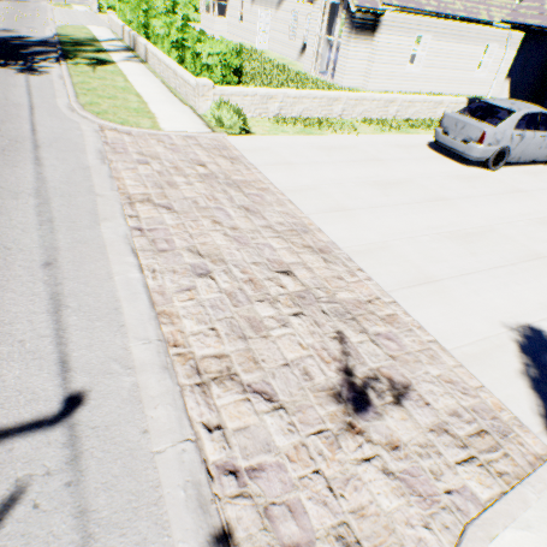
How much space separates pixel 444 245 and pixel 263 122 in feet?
25.5

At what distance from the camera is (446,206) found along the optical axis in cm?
869

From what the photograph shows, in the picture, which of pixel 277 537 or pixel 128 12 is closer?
pixel 277 537

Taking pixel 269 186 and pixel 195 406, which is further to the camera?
pixel 269 186

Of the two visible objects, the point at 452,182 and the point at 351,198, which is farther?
the point at 452,182

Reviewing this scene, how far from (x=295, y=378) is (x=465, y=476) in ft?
5.96

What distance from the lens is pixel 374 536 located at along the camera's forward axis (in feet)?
9.41

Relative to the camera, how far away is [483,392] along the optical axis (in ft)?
14.1

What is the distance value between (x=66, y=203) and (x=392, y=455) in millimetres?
6292

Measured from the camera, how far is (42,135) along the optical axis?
30.0 ft

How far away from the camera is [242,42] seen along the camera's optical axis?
3021 centimetres

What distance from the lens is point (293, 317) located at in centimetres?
486

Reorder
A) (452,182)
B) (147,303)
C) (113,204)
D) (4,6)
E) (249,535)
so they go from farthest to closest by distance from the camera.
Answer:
1. (4,6)
2. (452,182)
3. (113,204)
4. (147,303)
5. (249,535)

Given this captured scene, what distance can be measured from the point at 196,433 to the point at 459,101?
17.4m

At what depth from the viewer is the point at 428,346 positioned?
481cm

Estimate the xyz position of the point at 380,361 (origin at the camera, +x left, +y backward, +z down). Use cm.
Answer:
(-126, -445, 104)

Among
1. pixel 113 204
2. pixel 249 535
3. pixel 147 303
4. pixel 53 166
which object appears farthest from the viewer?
pixel 53 166

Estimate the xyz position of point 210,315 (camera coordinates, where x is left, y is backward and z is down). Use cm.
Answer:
(77, -475, 54)

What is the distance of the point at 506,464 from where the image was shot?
3550 millimetres

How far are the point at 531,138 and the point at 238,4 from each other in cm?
2858

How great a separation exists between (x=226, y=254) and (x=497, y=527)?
4477 mm

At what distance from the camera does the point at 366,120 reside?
560 inches

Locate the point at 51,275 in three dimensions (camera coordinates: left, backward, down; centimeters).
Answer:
(290, -504, 5)
